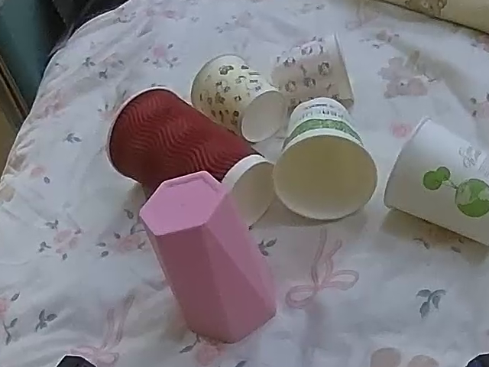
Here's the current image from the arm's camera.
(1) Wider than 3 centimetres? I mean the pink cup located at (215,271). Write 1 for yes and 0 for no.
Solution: 1
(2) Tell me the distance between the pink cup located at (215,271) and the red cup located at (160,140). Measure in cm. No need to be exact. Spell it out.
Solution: Fourteen centimetres
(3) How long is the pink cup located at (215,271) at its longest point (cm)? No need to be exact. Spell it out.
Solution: Eleven centimetres
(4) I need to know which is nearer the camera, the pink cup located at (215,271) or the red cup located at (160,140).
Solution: The pink cup
